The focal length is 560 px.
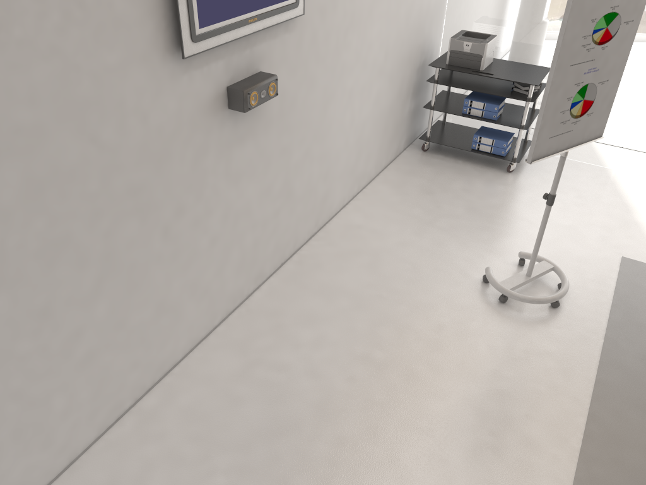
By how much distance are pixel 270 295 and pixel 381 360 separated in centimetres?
89

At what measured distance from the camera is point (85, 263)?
7.76 ft

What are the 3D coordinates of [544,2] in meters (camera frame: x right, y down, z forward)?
(1.96, -2.12, 4.94)

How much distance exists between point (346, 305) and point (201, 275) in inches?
39.0

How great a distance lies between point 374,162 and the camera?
498cm

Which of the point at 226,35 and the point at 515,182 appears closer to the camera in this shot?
the point at 226,35

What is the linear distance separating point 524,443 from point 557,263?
168 cm

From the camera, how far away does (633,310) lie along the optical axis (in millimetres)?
3659

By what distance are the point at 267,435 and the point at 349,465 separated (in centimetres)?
43

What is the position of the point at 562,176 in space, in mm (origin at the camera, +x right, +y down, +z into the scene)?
(2225, -613, 5199)

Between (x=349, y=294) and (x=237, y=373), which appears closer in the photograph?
(x=237, y=373)

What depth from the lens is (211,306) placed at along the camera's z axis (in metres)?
3.34

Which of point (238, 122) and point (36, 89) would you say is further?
point (238, 122)

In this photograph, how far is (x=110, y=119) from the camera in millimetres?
2249

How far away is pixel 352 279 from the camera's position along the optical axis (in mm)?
3865

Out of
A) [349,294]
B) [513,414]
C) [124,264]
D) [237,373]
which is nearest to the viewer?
[124,264]

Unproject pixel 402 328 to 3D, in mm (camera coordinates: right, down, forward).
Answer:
(491, 534, 3472)

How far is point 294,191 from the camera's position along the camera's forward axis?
382cm

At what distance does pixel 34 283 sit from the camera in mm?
2167

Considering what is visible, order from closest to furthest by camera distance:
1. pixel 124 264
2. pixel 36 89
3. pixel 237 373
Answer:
pixel 36 89 → pixel 124 264 → pixel 237 373

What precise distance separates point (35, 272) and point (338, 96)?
2.47 m

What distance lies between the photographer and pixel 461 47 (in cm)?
498

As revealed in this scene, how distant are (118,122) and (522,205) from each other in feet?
11.6
